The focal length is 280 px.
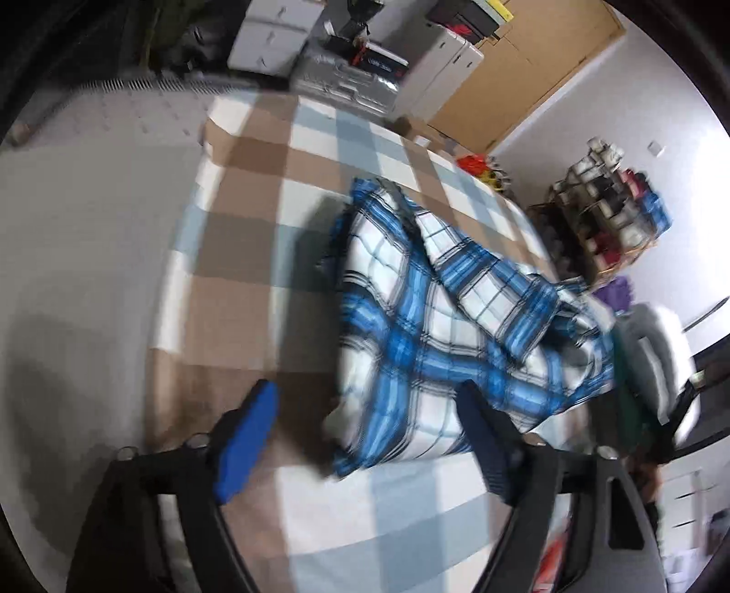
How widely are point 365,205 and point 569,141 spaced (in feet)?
6.605

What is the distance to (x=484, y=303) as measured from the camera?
0.225 m

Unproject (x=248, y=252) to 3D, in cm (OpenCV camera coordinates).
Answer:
(-8.0, -3.8, 17.3)

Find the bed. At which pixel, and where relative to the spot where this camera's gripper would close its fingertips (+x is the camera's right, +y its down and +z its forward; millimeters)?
(256, 192), offset (-87, -127, 63)

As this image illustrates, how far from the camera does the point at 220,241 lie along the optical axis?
16.5cm

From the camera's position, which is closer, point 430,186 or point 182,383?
point 182,383

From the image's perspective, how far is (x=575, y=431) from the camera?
30.2cm

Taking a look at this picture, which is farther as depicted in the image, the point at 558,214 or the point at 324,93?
the point at 558,214

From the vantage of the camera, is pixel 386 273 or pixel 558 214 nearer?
pixel 386 273

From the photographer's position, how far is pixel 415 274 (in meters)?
0.207

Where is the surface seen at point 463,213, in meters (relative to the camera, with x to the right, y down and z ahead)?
(0.133, -0.135, 0.360)

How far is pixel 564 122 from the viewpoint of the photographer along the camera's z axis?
1262 millimetres

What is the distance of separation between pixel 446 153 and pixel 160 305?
1792 millimetres

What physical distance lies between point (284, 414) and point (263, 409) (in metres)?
0.068

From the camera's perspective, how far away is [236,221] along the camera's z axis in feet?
0.576

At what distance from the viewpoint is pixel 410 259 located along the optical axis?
0.688 feet

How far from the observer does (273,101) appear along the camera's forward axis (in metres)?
0.253

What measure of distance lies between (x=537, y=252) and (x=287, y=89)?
103.3 centimetres
